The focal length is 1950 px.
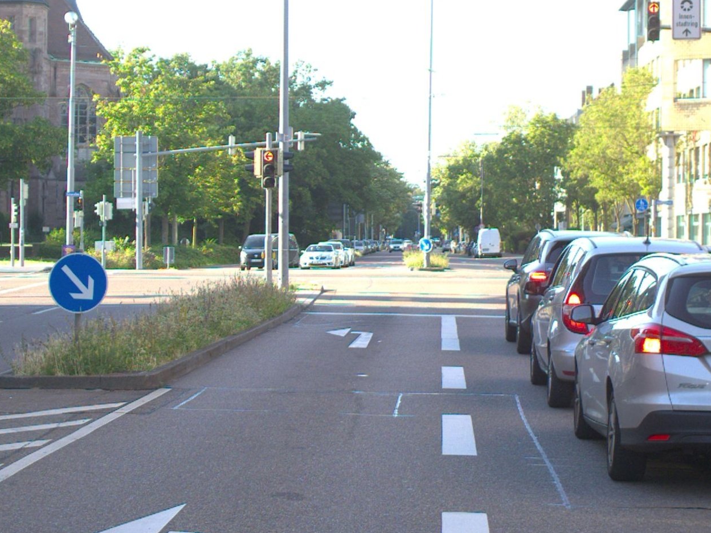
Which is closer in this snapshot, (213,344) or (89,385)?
(89,385)

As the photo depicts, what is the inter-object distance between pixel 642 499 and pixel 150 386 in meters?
7.98

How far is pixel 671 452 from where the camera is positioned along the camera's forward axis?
11848mm

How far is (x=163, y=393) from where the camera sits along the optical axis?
18761 mm

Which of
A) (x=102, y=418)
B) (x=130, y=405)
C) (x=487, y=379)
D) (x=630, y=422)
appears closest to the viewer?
(x=630, y=422)

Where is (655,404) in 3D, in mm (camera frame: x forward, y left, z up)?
(12045, -1839, -836)

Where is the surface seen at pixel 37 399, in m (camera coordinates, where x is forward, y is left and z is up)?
(18.06, 2.95, -1.23)

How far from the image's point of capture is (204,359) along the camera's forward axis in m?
21.5

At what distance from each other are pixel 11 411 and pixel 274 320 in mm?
12957

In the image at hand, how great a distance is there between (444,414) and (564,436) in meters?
1.77

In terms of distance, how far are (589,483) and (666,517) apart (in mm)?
1630

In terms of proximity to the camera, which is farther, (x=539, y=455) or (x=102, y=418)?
(x=102, y=418)

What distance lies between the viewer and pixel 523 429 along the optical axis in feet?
53.3

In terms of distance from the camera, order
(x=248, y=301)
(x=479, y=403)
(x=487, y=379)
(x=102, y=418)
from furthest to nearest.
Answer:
(x=248, y=301)
(x=487, y=379)
(x=479, y=403)
(x=102, y=418)

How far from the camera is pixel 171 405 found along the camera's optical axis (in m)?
17.6

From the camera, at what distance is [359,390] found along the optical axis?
775 inches

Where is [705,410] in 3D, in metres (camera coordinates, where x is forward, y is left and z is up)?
(11.79, -2.10, -0.86)

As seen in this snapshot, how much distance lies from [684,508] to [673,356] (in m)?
1.38

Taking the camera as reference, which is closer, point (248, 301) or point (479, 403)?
point (479, 403)

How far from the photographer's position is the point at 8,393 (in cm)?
1893

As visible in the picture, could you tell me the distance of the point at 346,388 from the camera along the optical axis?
65.4 ft

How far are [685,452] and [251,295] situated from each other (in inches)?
758

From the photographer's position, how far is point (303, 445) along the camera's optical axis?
574 inches
